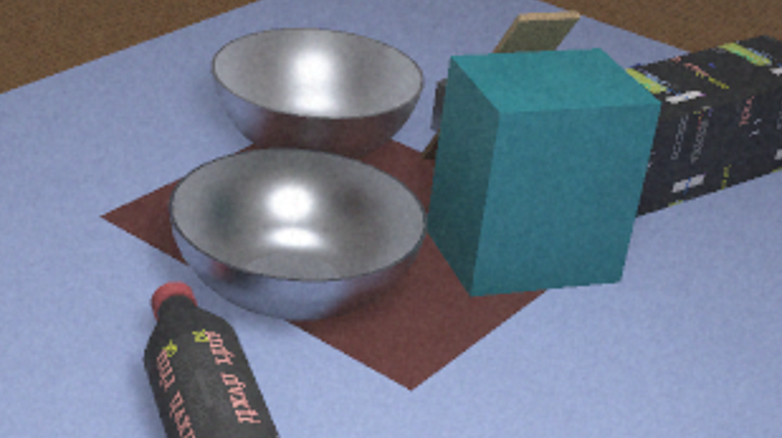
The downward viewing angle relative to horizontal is 30 deg.
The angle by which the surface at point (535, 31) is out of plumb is 35 deg.
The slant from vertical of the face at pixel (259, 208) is 41 deg.
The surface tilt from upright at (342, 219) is 42 deg.
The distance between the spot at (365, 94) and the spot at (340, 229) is 23 centimeters.
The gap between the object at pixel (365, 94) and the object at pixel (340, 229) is 4 centimeters.
